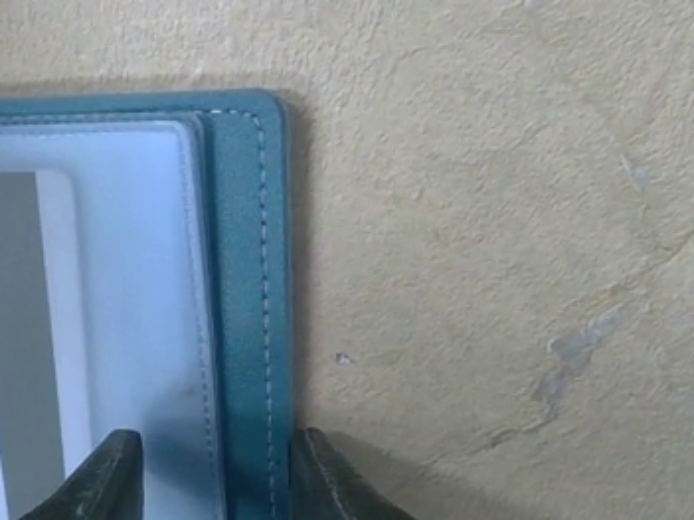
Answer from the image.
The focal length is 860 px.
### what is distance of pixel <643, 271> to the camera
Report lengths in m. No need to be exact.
about 0.13 meters

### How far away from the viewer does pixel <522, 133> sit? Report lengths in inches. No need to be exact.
about 5 inches

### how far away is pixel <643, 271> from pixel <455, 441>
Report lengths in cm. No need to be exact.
about 4 centimeters

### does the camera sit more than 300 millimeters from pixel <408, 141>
no

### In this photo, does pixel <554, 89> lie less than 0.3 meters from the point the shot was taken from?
yes

